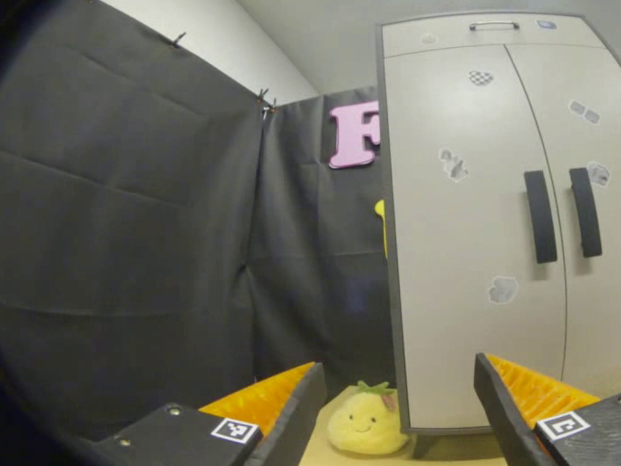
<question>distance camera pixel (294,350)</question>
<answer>The camera is 1.062 m from pixel (294,350).</answer>
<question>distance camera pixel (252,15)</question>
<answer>The camera is 1.576 m from pixel (252,15).</answer>
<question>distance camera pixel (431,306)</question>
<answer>The camera is 0.456 m from pixel (431,306).</answer>
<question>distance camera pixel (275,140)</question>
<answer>The camera is 1.217 m from pixel (275,140).</answer>
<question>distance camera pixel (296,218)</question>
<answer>The camera is 1.126 m from pixel (296,218).</answer>
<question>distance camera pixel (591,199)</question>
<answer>The camera is 0.324 m from pixel (591,199).</answer>
